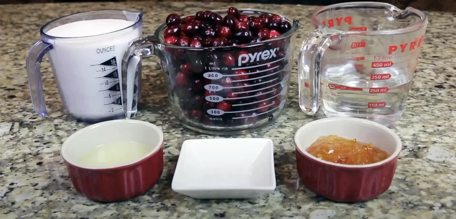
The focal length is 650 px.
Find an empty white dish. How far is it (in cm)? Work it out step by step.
Position in the image: (225, 168)
Edges: (174, 171), (273, 165)
Span in the image = sqrt((273 - 174)^2 + (171 - 165)^2) = 99 px
Real span: about 9.7 cm
Distance = focal length * real span / span in the image = 650 * 9.7 / 99 = 63.7 cm
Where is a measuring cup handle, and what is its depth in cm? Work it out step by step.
Position in the image: (311, 69)
Edges: (306, 113), (317, 29)
Span in the image = sqrt((317 - 306)^2 + (113 - 29)^2) = 85 px
Real span: about 8.7 cm
Distance = focal length * real span / span in the image = 650 * 8.7 / 85 = 66.5 cm
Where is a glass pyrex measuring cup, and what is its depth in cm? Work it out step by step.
Position in the image: (219, 80)
Edges: (124, 78), (289, 80)
Span in the image = sqrt((289 - 124)^2 + (80 - 78)^2) = 165 px
Real span: about 17.4 cm
Distance = focal length * real span / span in the image = 650 * 17.4 / 165 = 68.5 cm
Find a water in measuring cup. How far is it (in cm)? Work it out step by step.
Position in the image: (365, 92)
Edges: (320, 90), (407, 94)
Span in the image = sqrt((407 - 320)^2 + (94 - 90)^2) = 87 px
Real span: about 9.5 cm
Distance = focal length * real span / span in the image = 650 * 9.5 / 87 = 71.0 cm
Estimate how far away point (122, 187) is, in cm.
59.2
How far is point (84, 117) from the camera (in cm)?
73.4
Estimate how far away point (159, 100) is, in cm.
79.7
